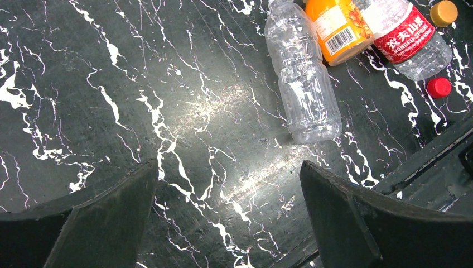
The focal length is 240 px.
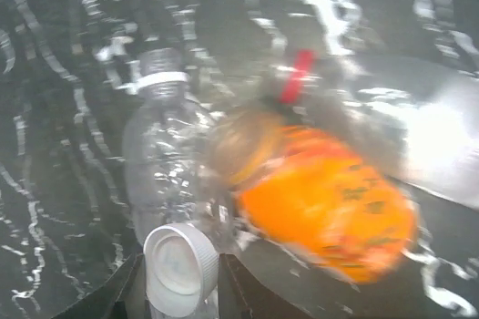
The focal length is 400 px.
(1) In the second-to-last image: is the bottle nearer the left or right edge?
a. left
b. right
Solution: b. right
